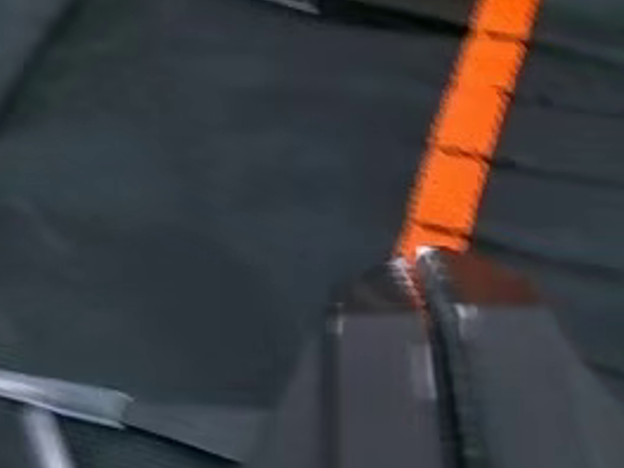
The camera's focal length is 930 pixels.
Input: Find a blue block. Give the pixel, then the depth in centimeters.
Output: Not found.
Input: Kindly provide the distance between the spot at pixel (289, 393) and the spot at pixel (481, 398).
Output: Approximately 1.5 cm.
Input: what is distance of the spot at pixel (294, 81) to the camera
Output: Approximately 17.7 cm.
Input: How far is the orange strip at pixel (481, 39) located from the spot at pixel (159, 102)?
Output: Approximately 6.3 cm.
